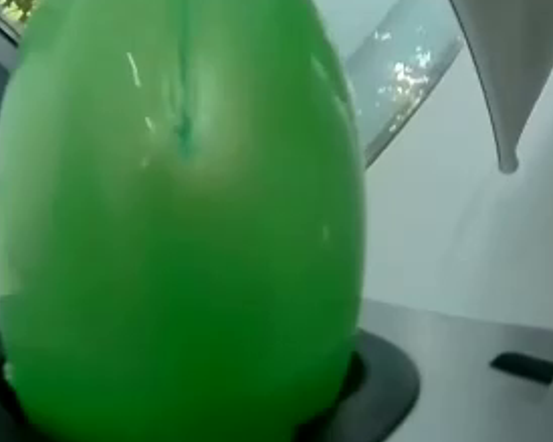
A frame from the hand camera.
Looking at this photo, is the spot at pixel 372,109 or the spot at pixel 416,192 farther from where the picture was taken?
Of the two, the spot at pixel 372,109 and the spot at pixel 416,192, the farther is the spot at pixel 372,109.
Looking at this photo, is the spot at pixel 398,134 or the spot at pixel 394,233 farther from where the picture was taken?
Of the two, the spot at pixel 398,134 and the spot at pixel 394,233, the farther is the spot at pixel 398,134.
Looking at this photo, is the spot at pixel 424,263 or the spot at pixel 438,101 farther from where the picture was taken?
Of the two, the spot at pixel 424,263 and the spot at pixel 438,101, the farther is the spot at pixel 438,101.
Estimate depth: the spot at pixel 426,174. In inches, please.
The image puts the spot at pixel 426,174 at a depth of 15.3 in.
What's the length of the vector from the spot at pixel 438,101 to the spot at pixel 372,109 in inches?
The spot at pixel 372,109 lies at a distance from the spot at pixel 438,101 of about 3.8 in.
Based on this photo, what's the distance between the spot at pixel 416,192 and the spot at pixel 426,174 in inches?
The distance from the spot at pixel 416,192 to the spot at pixel 426,174 is 1.1 in.
